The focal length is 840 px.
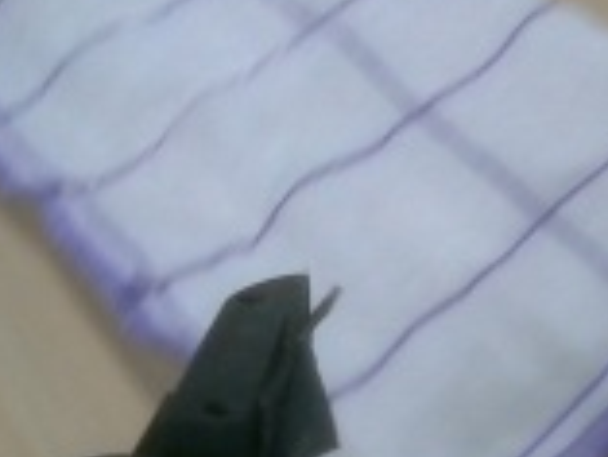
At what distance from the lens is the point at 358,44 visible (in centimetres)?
23.9

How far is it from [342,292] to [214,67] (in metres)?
0.087

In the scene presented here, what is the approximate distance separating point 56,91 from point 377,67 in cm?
9.6

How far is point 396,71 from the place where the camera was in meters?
0.230

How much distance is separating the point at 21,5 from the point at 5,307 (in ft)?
0.374

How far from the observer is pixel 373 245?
201 mm

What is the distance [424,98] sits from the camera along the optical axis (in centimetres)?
22.3

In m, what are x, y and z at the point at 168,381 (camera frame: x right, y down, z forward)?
(-0.030, 0.035, 0.196)

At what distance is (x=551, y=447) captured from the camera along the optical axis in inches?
6.42

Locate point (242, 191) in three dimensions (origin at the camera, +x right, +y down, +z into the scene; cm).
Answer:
(-1.5, -0.9, 22.1)

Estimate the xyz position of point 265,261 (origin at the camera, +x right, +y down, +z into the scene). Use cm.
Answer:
(-0.9, 0.8, 20.7)

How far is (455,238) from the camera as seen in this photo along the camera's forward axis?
196 millimetres

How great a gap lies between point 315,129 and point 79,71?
0.080 metres

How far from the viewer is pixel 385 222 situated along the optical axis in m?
0.204

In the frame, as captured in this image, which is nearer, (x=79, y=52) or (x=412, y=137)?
(x=412, y=137)

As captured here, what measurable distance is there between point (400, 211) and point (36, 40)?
0.137 meters

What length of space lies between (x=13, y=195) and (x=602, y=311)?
0.521 feet

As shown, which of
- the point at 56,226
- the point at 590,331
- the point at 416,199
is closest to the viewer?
the point at 590,331

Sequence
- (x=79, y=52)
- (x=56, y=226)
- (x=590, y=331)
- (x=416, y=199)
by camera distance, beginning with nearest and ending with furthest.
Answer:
1. (x=590, y=331)
2. (x=416, y=199)
3. (x=56, y=226)
4. (x=79, y=52)

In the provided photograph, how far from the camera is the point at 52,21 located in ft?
0.911

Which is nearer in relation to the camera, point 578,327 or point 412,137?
point 578,327

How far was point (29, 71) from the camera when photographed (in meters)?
0.267
